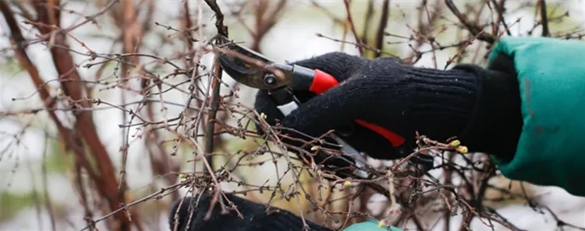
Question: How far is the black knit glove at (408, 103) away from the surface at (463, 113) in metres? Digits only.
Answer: 0.053

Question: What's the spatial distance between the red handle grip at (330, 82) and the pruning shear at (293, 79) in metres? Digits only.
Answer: 0.039

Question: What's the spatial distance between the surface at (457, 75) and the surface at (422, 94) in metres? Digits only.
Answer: 0.042

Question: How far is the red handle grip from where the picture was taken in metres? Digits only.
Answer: 0.804

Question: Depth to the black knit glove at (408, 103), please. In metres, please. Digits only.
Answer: 0.772

